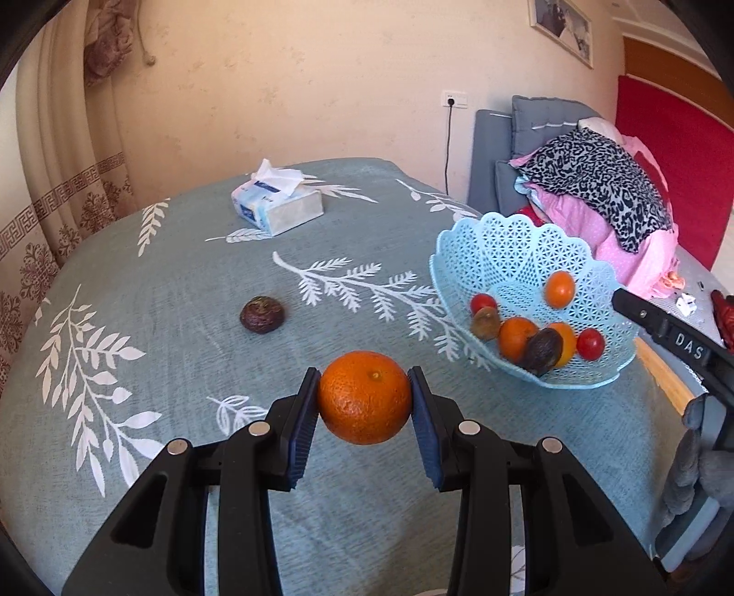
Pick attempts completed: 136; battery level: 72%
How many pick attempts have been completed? 136 pick attempts have been completed.
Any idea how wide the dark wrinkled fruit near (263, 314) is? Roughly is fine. Probably around 4 cm.
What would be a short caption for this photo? Gripper at work above a leaf-patterned tablecloth
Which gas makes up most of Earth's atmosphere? Nitrogen
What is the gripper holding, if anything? The gripper is holding an orange citrus fruit between its two jaws.
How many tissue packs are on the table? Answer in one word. One
